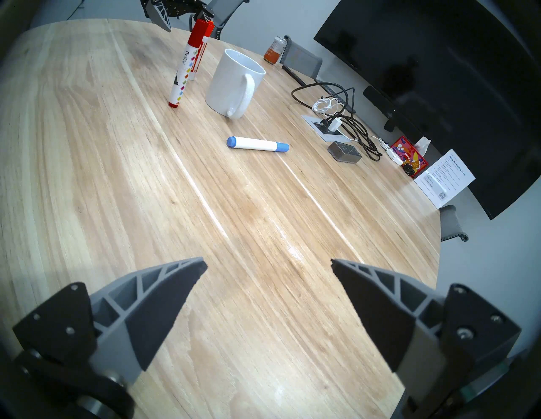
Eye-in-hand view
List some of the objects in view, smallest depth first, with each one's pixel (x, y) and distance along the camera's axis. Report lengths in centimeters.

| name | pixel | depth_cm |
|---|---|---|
| red and white marker | [190, 53] | 25.7 |
| blue and white marker | [232, 142] | 31.8 |
| white mug | [237, 76] | 32.3 |
| small gray box | [341, 152] | 53.2 |
| white cable | [322, 105] | 83.0 |
| gray chair | [451, 227] | 86.8 |
| orange glass jar | [271, 56] | 88.0 |
| black cable | [357, 131] | 96.9 |
| white paper sign | [443, 180] | 100.8 |
| red tissue box | [402, 147] | 111.6 |
| black soundbar | [395, 118] | 112.6 |
| gray chair | [294, 56] | 114.7 |
| gray chair | [223, 10] | 131.3 |

